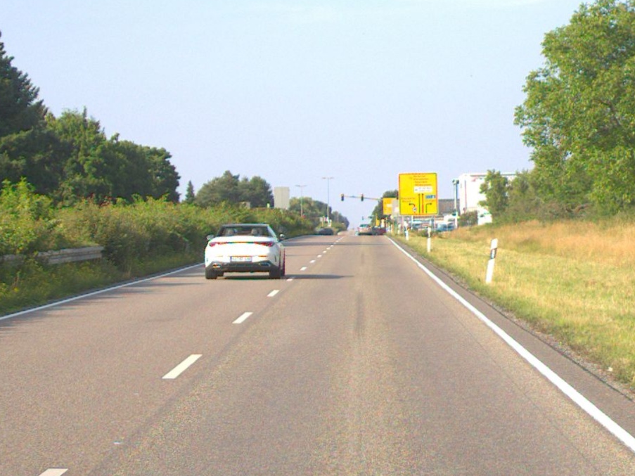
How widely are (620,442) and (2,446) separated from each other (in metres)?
4.13

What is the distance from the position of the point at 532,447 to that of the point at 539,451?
20 cm

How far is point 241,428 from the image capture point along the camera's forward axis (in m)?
17.2

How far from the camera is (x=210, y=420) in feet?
58.8

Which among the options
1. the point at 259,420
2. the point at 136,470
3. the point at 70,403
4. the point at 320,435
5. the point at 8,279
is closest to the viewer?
the point at 136,470

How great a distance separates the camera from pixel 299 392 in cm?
2059

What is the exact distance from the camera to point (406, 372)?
2320 cm

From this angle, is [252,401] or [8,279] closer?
[252,401]

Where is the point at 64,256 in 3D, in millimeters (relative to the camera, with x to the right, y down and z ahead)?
(-5151, 389, 49206)

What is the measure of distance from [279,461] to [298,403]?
478 centimetres

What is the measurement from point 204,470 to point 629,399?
647 centimetres

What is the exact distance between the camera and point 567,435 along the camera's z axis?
1686 centimetres

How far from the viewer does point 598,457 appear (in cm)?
1531

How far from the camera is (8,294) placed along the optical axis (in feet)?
124

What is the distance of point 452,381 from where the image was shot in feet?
72.5

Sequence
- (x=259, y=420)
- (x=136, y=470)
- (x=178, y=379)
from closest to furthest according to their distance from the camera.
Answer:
(x=136, y=470) < (x=259, y=420) < (x=178, y=379)

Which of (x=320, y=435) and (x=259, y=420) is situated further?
(x=259, y=420)

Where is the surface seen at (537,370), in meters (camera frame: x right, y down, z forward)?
(2.18, 1.31, 23.84)

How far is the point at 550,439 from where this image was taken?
1644 centimetres

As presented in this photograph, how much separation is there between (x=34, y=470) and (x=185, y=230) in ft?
208

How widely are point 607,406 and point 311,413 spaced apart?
2.41 meters

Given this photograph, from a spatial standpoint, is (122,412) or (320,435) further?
(122,412)

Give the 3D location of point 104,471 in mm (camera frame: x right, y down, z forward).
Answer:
(-1266, 1379, 14366)
